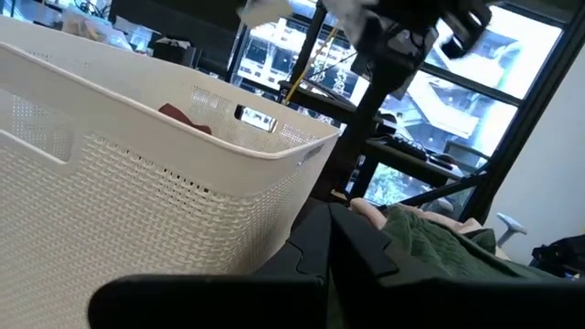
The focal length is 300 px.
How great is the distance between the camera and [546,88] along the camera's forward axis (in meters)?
0.63

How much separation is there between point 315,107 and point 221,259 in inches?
39.58

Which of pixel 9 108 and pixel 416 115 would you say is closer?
pixel 9 108

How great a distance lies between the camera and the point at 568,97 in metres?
2.22

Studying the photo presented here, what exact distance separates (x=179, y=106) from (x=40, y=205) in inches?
13.59

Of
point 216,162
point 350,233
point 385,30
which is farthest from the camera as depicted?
point 385,30

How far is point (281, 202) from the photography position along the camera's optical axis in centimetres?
22.1

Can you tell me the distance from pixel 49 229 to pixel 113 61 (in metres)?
0.26

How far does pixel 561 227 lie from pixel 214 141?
3114mm

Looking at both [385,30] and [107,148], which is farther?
[385,30]

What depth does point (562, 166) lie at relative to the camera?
90.01 inches

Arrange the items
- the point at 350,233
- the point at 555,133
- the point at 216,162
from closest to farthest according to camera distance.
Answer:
the point at 350,233, the point at 216,162, the point at 555,133

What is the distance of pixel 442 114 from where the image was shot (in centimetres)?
271.4

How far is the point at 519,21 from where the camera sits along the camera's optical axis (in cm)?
243.7

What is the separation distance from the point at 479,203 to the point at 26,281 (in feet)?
2.59

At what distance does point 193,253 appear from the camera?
158 millimetres

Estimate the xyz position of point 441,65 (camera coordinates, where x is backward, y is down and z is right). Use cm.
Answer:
(-264.1, -91.9, 132.0)

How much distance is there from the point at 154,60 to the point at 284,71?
2.59 metres

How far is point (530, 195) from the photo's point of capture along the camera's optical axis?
2349mm

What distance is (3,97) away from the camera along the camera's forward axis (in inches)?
6.77

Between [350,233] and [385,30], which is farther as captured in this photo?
[385,30]

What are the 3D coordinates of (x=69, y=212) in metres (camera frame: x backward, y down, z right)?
(-0.172, 0.026, -0.133)

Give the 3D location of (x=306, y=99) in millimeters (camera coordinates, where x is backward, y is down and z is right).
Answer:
(-1122, -259, 44)
